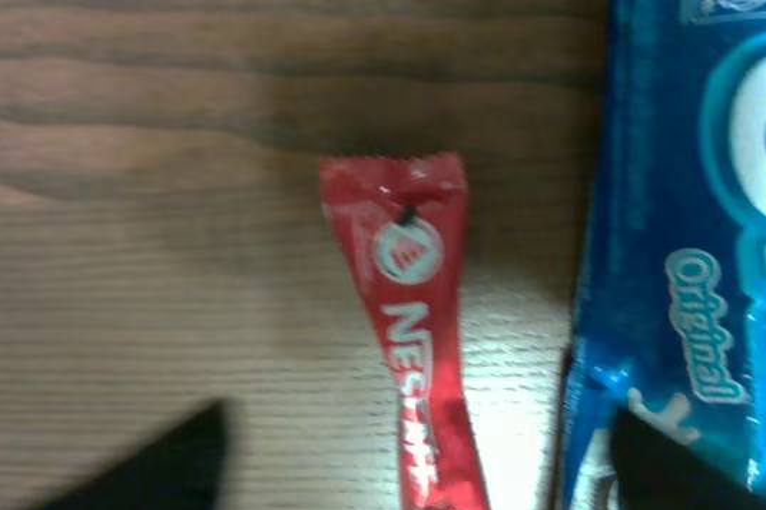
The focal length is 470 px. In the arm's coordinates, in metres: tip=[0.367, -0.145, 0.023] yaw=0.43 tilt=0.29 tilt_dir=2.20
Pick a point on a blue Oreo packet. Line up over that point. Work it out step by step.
Blue Oreo packet: at (723, 257)
Going straight down, the gripper lands at: (415, 379)
Offset right in the image ~ 0.058 m
Offset up in the image ~ 0.036 m
Image right, in the arm's axes = (cos(yaw), sin(yaw)) = (cos(0.43), sin(0.43)) = (0.909, 0.417)
Image up, in the arm's axes = (-sin(yaw), cos(yaw)) = (-0.417, 0.909)
Move = offset right * image right + offset up * image up = 0.058 * (0.909, 0.417) + 0.036 * (-0.417, 0.909) = (0.038, 0.057) m
Goal = tip + move = (0.367, -0.145) + (0.038, 0.057) = (0.405, -0.088) m
Length of the move = sqrt(0.038**2 + 0.057**2) = 0.069 m
Lined up to begin with (within 0.02 m)? 0.069 >= 0.02, so no
